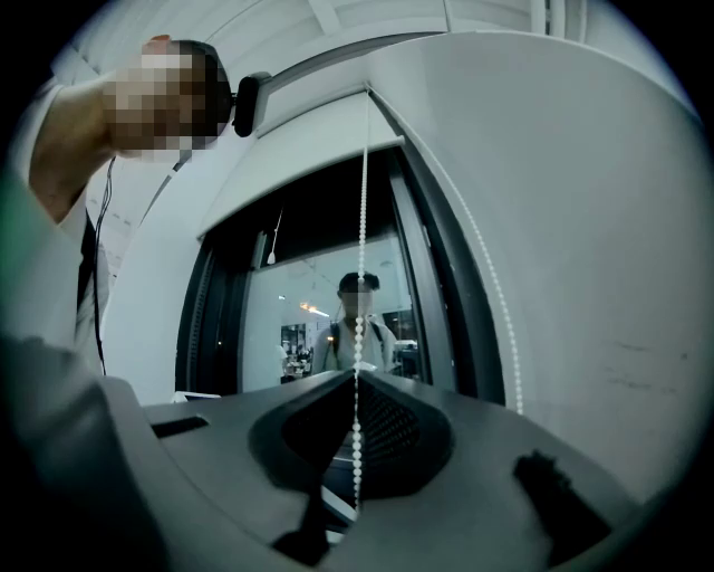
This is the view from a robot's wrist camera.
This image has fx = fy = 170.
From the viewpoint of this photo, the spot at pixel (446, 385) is 0.193m away.
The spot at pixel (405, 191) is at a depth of 0.318m.
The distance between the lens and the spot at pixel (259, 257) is 0.670m.
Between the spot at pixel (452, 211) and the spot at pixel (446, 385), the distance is 0.255m.
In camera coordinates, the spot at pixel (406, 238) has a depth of 0.281m.
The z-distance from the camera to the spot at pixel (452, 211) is 0.230m.
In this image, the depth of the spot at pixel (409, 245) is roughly 0.274m.
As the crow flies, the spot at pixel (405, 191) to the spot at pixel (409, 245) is 0.136m.
